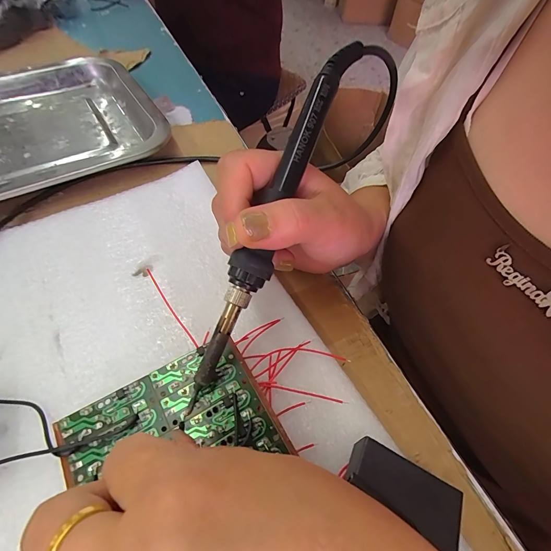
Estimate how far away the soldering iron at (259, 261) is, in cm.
17.2
